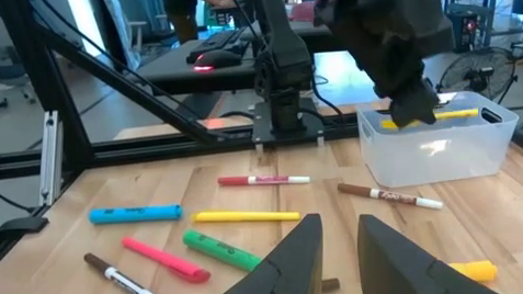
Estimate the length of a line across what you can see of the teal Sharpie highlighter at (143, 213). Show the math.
True span ≈ 12.1 cm
Edge pixels: (89, 217), (181, 211)
Span in pixels = √((181 − 89)² + (217 − 211)²) = 92 px
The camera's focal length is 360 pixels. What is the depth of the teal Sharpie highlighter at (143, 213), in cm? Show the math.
Distance = focal length × true span ÷ span in pixels = 360 × 12.1 ÷ 92 = 47.3 cm
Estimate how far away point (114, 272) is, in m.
0.367
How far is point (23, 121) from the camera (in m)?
3.357
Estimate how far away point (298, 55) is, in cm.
57.0
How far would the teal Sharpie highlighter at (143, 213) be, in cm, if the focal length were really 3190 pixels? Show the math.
Distance = focal length × true span ÷ span in pixels = 3190 × 12.1 ÷ 92 = 419.6 cm
